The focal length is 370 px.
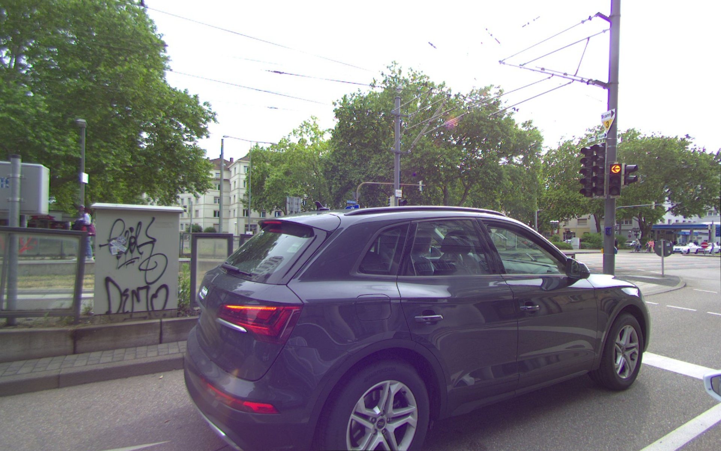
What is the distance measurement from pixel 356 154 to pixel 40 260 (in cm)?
3813

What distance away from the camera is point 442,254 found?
10.2 feet

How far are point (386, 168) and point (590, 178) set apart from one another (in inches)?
1308

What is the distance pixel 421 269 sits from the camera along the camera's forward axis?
11.8 feet

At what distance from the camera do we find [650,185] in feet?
197

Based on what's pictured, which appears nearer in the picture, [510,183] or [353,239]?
[353,239]

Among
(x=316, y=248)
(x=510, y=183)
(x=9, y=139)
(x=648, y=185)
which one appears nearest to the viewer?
(x=316, y=248)

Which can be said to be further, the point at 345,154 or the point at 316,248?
the point at 345,154

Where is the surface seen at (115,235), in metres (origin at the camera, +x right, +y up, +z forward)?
(-2.68, -0.07, 4.00)

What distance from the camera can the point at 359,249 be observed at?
7.35 ft

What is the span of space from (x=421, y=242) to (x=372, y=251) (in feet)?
4.28

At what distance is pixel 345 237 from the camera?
7.46ft

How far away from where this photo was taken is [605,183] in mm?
9699

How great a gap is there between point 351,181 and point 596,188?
43.7m

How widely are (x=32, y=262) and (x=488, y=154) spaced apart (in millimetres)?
35053

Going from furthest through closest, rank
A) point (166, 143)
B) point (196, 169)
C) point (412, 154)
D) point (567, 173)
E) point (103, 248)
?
1. point (567, 173)
2. point (412, 154)
3. point (196, 169)
4. point (166, 143)
5. point (103, 248)

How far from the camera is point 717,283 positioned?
11.1 meters

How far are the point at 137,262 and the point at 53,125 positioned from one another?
25.0 meters

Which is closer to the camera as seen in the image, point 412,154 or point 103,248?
point 103,248

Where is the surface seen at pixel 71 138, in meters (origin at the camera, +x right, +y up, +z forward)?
(-18.58, 5.47, 23.56)

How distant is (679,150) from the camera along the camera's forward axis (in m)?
58.9

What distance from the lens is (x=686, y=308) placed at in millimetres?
7132

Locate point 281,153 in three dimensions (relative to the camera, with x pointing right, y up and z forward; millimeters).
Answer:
(-13941, 12367, 63318)
